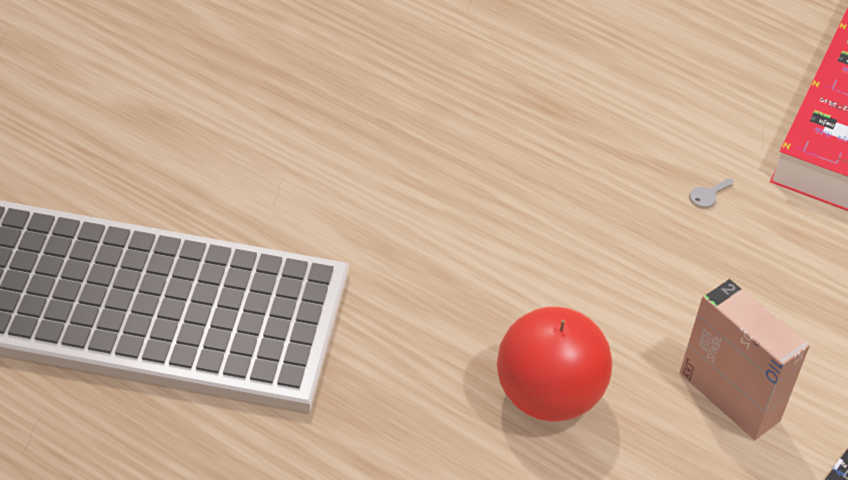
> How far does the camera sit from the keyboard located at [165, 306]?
approximately 1.19 m
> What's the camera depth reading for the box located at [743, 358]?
approximately 1.13 m
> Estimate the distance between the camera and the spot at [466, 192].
approximately 1.31 m
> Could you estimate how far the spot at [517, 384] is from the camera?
approximately 1.13 m
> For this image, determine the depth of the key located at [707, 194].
approximately 1.32 m
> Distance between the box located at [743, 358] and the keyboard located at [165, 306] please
approximately 0.40 m
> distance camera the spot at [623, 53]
approximately 1.43 m
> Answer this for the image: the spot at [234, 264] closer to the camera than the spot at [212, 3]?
yes
